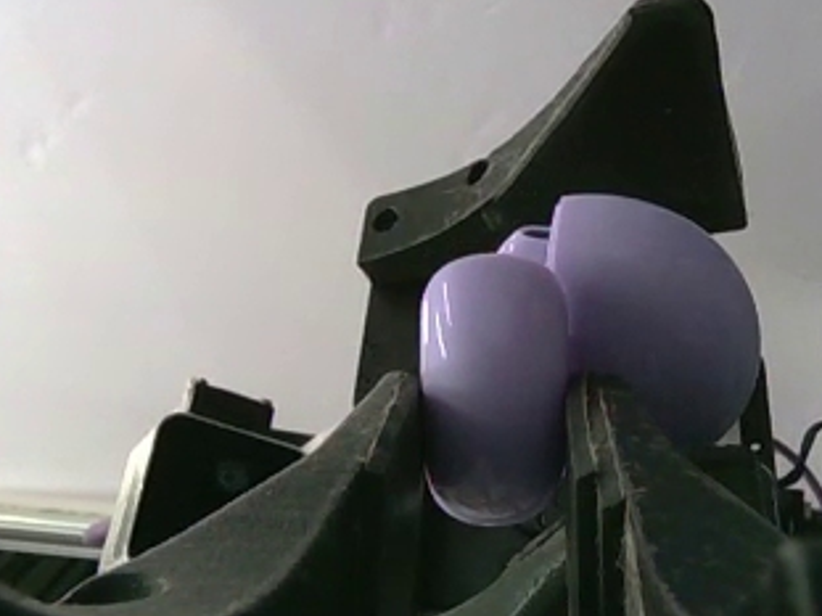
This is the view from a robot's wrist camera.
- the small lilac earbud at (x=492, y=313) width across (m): 0.018
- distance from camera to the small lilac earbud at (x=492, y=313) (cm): 13.2
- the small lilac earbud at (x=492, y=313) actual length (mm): 36
